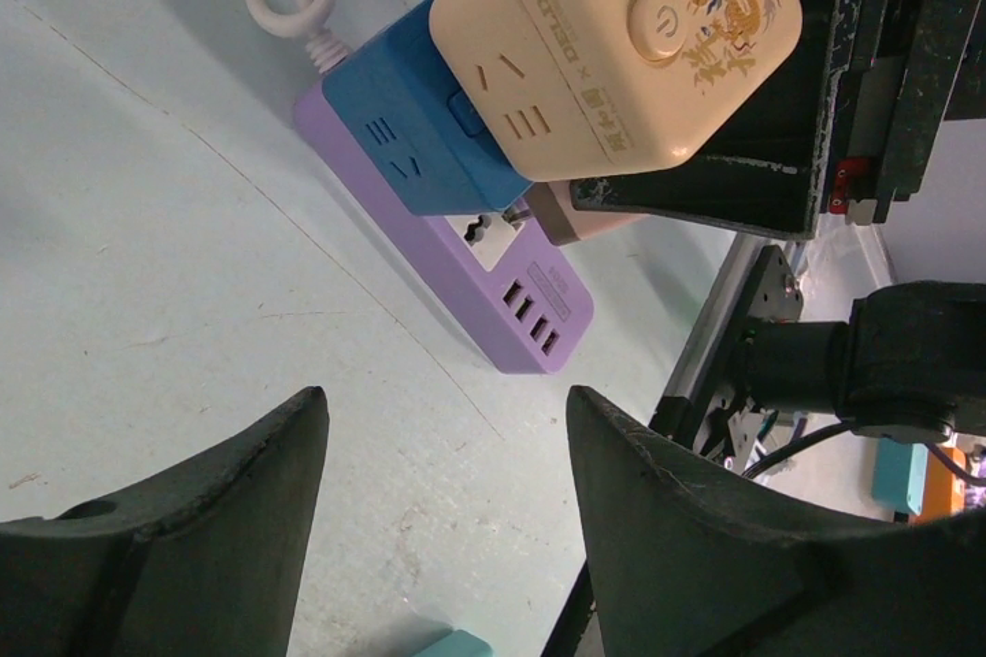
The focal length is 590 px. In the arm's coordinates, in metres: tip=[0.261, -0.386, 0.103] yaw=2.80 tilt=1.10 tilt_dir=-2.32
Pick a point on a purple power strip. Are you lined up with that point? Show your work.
Purple power strip: pixel (518, 304)
Where the gripper would land if it went straight down: (295, 390)
Offset right in the picture: about 0.089 m
Offset up in the picture: about 0.036 m
Picture right, in the arm's axes = (cos(yaw), sin(yaw)) = (cos(2.80), sin(2.80)) = (-0.942, 0.335)
Picture up, in the arm's axes = (-sin(yaw), cos(yaw)) = (-0.335, -0.942)
Move = offset right * picture right + offset up * picture up = 0.089 * (-0.942, 0.335) + 0.036 * (-0.335, -0.942) = (-0.096, -0.004) m
Goal = tip + move = (0.261, -0.386) + (-0.096, -0.004) = (0.165, -0.390) m
Length of the move = sqrt((-0.096)^2 + (-0.004)^2) = 0.096 m
Lined up (within 0.02 m)? 0.096 >= 0.02, so no
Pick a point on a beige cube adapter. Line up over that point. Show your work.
Beige cube adapter: pixel (607, 81)
Where the gripper would land if it went straight down: (295, 390)
Offset right in the picture: about 0.007 m
Offset up in the picture: about 0.067 m
Picture right, in the arm's axes = (cos(yaw), sin(yaw)) = (cos(2.80), sin(2.80)) = (-0.942, 0.335)
Picture up, in the arm's axes = (-sin(yaw), cos(yaw)) = (-0.335, -0.942)
Move = offset right * picture right + offset up * picture up = 0.007 * (-0.942, 0.335) + 0.067 * (-0.335, -0.942) = (-0.029, -0.061) m
Goal = tip + move = (0.261, -0.386) + (-0.029, -0.061) = (0.232, -0.447) m
Length of the move = sqrt((-0.029)^2 + (-0.061)^2) = 0.068 m
Lined up to begin with (within 0.02 m)? 0.068 >= 0.02, so no
